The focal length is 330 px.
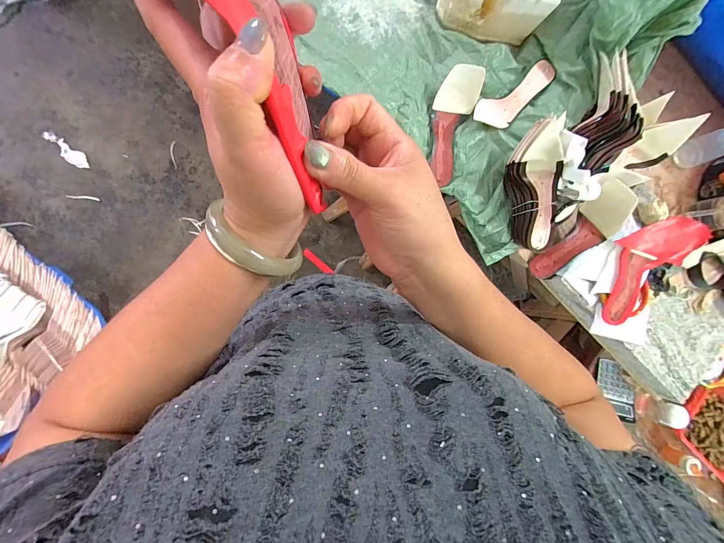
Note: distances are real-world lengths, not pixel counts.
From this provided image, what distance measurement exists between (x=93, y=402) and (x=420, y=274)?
0.756 feet

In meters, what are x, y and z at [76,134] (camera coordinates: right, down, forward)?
(-1.075, -0.516, 1.258)

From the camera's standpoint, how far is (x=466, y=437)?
164 millimetres

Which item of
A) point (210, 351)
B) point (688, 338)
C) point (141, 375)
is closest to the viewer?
point (141, 375)

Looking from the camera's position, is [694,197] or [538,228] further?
[694,197]

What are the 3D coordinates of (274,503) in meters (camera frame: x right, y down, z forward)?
(-0.037, 0.097, 0.140)

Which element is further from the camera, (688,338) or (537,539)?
(688,338)

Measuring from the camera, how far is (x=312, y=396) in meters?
0.183

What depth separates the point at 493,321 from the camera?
25.5 cm

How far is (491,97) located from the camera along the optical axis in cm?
72.0

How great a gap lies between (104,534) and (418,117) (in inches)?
29.52

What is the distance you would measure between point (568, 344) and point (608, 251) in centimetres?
72.1

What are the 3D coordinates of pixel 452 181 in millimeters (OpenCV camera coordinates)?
(193, -192, 711)

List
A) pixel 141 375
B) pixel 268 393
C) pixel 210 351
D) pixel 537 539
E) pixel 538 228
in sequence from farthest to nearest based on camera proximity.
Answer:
pixel 538 228 > pixel 210 351 > pixel 141 375 > pixel 268 393 > pixel 537 539

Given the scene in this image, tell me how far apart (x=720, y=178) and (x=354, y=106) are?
1.014 metres

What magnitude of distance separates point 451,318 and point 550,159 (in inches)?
20.49

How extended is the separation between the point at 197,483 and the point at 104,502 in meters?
0.037

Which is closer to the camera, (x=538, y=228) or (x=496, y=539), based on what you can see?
(x=496, y=539)

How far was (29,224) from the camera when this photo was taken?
120.0cm

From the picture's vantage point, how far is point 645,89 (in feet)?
2.680

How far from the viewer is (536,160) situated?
0.621m

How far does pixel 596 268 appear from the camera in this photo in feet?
2.261

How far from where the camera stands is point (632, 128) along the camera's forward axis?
2.182 feet
